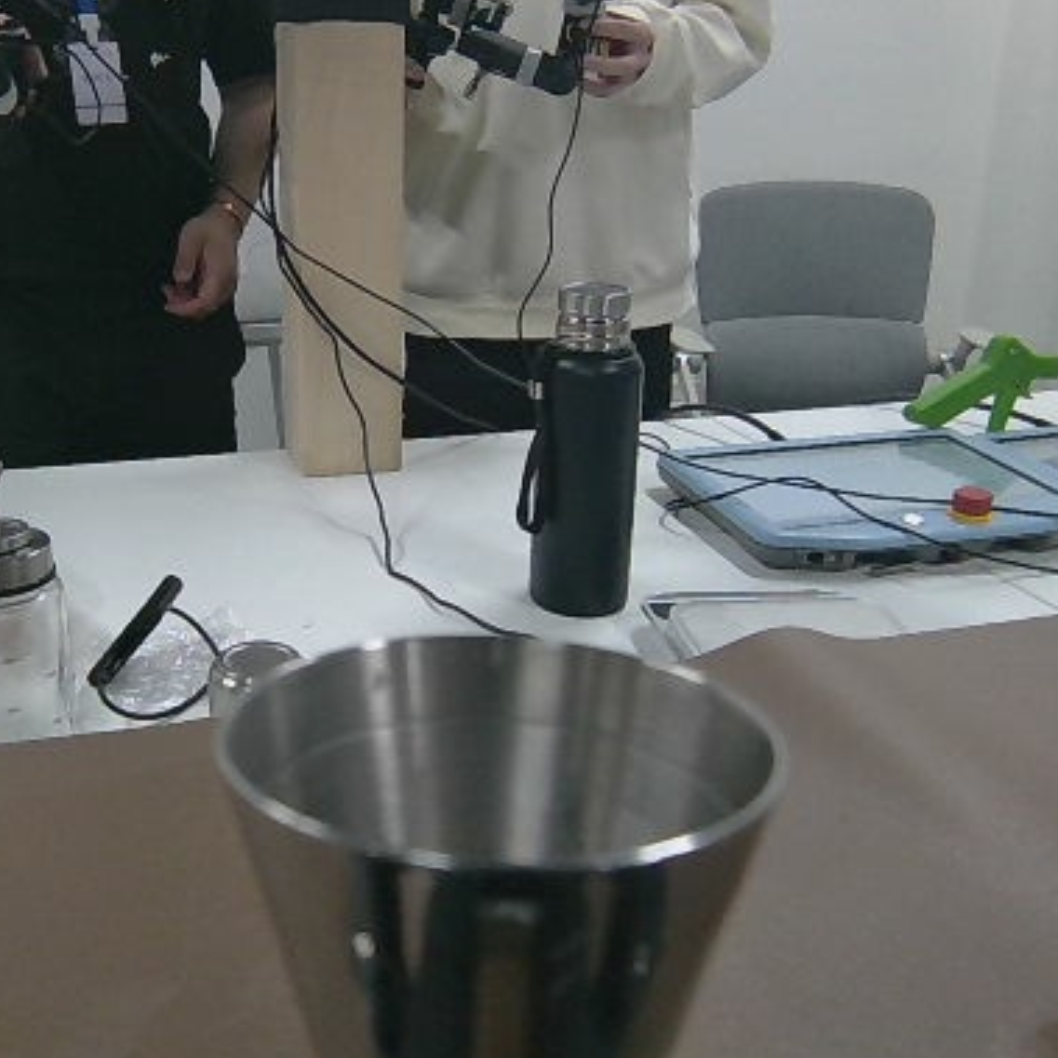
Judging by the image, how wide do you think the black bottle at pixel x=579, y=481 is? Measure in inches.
The black bottle at pixel x=579, y=481: about 2.6in.
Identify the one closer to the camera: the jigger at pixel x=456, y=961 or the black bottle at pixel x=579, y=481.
Closer: the jigger
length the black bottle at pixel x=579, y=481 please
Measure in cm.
That's around 22.7cm.
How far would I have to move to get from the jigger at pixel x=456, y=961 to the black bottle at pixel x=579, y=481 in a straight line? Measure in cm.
Roughly 70.9cm.
